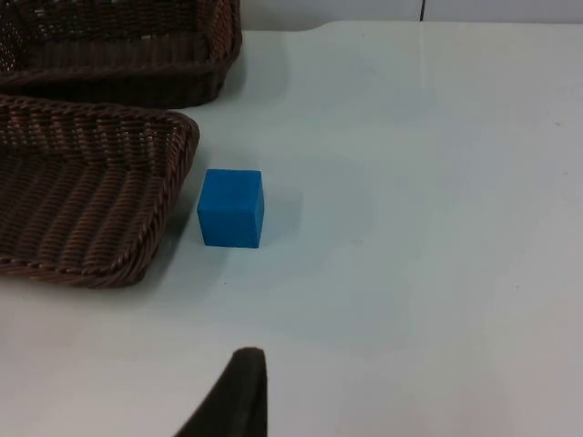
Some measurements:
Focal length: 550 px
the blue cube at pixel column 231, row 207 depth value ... 46 cm.
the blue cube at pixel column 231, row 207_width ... 6 cm.
